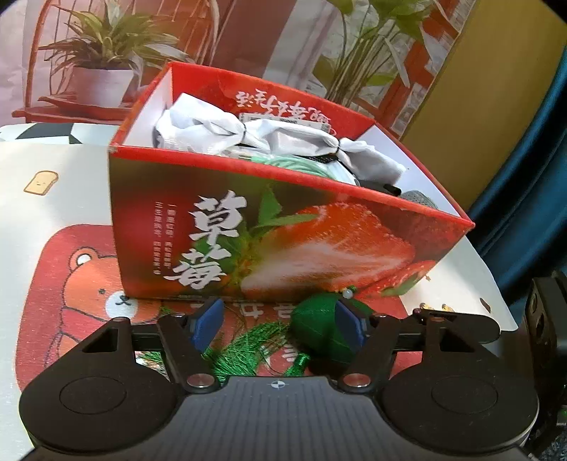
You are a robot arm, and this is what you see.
Of the two, the spot at (152, 110) and the spot at (117, 121), the farther is the spot at (117, 121).
Checking the spot at (305, 64) against the spot at (473, 305), the one with less depth is the spot at (473, 305).
In this image, the depth of the spot at (449, 163) is roughly 66 cm.
The distance between the camera and the spot at (414, 375) comes out to 6 cm.
